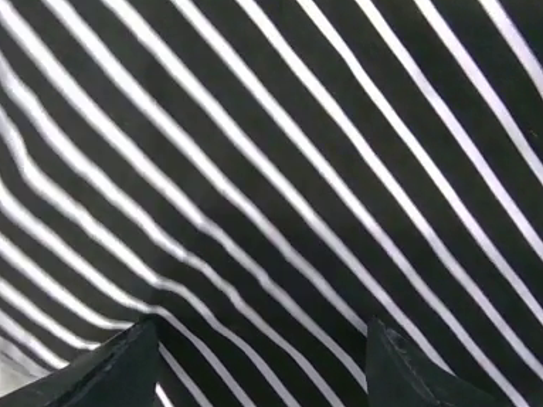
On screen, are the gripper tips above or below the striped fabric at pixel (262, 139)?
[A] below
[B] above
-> [A] below
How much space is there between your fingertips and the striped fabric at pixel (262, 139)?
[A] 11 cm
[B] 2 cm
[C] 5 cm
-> [C] 5 cm
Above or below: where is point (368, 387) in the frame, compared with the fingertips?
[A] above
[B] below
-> [B] below
